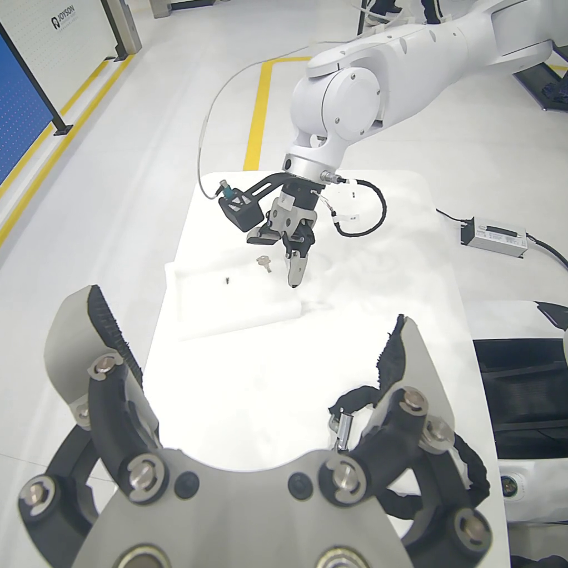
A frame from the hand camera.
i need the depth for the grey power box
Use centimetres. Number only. 118.7
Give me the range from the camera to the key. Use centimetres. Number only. 56.7
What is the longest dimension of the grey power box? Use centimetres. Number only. 29.7
